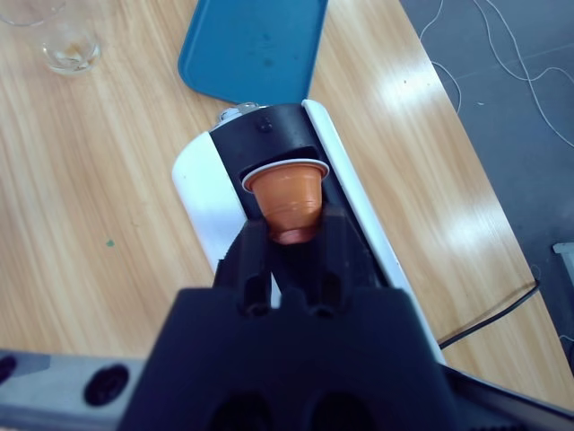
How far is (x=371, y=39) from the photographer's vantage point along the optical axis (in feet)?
1.335

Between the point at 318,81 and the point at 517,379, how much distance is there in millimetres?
521

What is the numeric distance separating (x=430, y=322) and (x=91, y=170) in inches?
18.48

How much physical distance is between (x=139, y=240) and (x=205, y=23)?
300 millimetres

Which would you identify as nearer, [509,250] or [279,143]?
[279,143]

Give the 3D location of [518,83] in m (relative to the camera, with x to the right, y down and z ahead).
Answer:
(1.277, -0.816, 1.475)

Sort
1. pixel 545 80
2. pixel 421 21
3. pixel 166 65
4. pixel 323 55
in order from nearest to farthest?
pixel 166 65 → pixel 323 55 → pixel 421 21 → pixel 545 80

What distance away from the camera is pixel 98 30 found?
32.9 cm

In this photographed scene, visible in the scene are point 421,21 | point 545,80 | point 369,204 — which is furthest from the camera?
point 545,80

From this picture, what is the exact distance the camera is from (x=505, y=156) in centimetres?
138.1

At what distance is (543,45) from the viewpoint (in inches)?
61.61

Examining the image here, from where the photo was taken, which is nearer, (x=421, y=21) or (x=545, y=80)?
(x=421, y=21)

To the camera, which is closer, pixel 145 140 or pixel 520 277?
pixel 145 140

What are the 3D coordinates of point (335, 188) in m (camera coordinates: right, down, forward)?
(0.021, -0.020, 0.134)

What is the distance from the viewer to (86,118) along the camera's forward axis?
0.313 m

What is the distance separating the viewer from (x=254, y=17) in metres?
0.372

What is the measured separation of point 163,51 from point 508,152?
168.2 cm

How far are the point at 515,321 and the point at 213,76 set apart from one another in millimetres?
553

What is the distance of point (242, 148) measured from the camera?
121 mm

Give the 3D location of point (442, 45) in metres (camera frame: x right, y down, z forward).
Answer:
(0.788, -0.966, 1.392)

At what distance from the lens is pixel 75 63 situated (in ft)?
1.039

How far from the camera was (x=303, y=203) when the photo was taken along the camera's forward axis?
0.338ft
